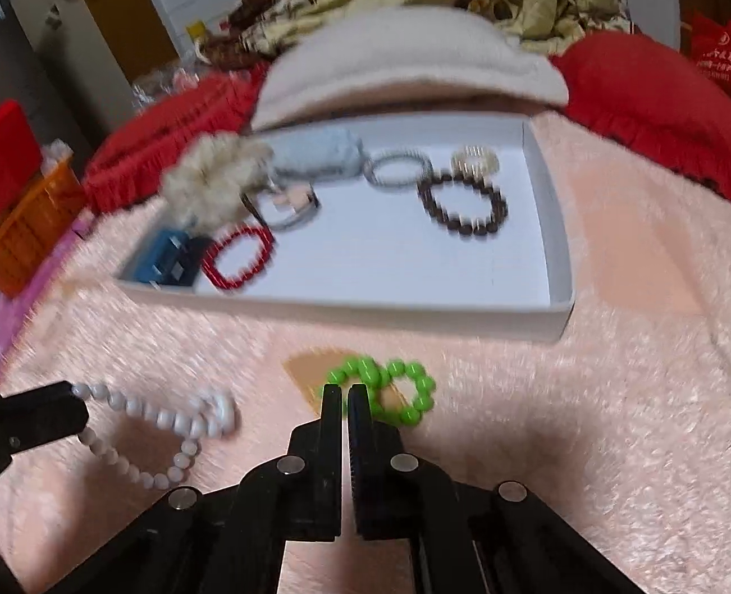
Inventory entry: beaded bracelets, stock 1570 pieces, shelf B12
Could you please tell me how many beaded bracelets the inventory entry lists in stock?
1570 pieces
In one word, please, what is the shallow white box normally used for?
Storage
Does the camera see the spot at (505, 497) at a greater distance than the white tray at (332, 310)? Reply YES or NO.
NO
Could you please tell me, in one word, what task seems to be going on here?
Sorting
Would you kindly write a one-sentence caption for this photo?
Black gripper jaws reach toward a green beaded loop in front of a shallow white box of accessories.
